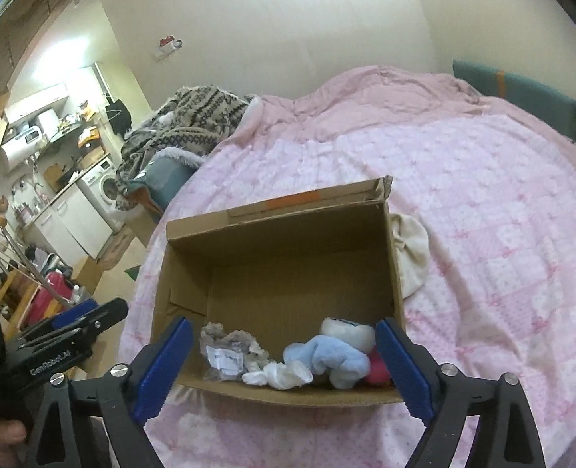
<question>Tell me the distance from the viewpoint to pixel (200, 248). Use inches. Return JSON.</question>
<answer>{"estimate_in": 12.9}</answer>
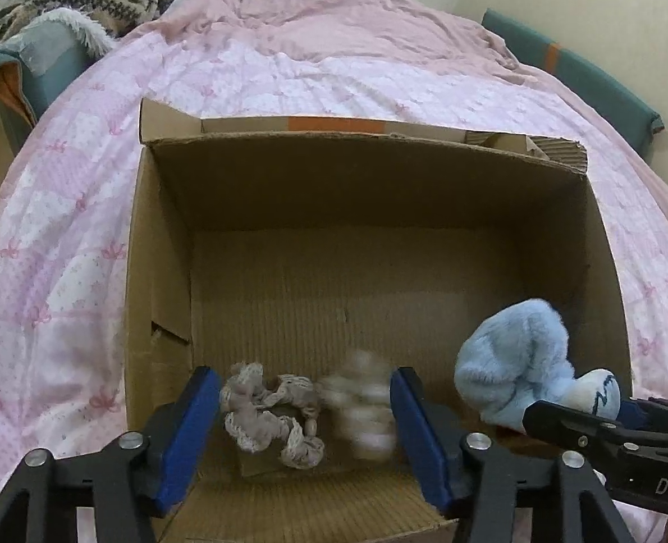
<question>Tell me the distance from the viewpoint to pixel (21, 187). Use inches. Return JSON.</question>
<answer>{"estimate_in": 9.0}</answer>
